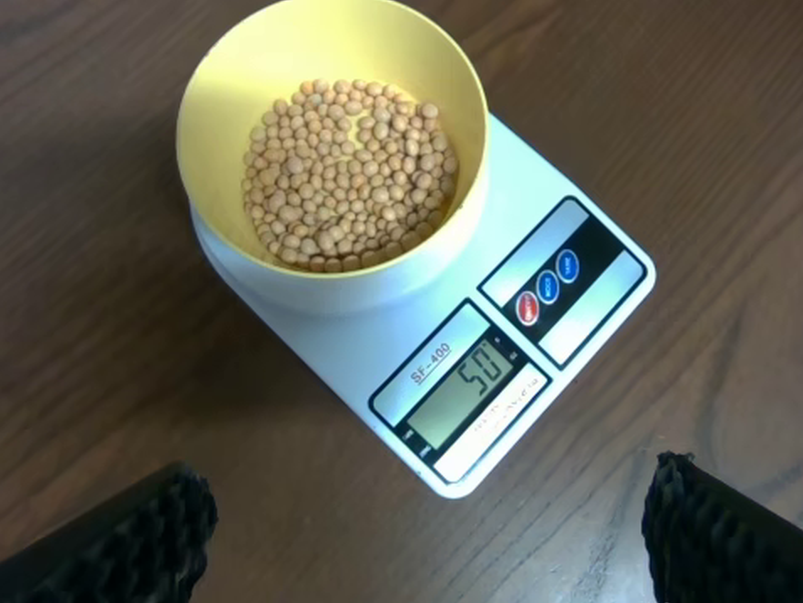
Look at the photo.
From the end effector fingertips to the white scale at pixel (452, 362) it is 6.2 inches.
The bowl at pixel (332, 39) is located 8.4 inches from the end effector's fingertips.
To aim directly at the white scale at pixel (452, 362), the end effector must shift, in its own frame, down.
